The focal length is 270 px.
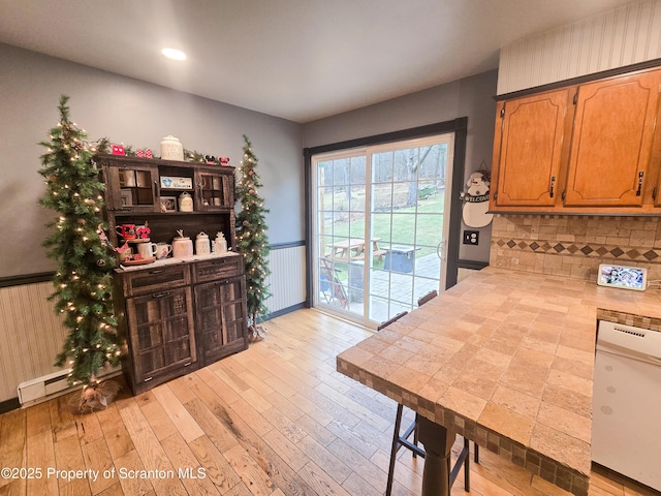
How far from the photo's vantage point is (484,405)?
2.50 feet

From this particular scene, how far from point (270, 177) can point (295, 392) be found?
2448 millimetres

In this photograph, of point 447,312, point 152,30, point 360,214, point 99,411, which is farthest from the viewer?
point 360,214

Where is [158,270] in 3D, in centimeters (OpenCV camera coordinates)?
(-140, 18, 222)

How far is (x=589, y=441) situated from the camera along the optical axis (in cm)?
63

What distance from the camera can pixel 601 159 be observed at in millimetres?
1651

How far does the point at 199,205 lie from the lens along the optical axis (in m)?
2.58

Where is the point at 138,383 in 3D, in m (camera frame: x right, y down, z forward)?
(-1.53, 1.08, 2.18)

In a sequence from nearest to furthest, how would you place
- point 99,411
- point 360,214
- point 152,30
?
point 152,30
point 99,411
point 360,214

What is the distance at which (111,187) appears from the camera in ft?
6.84

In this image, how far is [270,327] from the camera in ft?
11.2

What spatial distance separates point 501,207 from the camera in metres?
2.04

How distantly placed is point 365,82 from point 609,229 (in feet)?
7.12

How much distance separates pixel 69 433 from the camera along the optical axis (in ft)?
6.06

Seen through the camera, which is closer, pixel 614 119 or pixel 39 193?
pixel 614 119

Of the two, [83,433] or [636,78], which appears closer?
[636,78]

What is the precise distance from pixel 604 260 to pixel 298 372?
2.45 metres

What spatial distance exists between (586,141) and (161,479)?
10.4 ft

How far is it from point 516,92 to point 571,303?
144 centimetres

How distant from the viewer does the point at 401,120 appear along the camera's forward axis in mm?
2812

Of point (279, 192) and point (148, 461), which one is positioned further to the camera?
point (279, 192)

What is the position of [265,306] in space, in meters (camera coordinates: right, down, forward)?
(-0.77, 0.69, 3.26)

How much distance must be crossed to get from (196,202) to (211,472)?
2069 mm
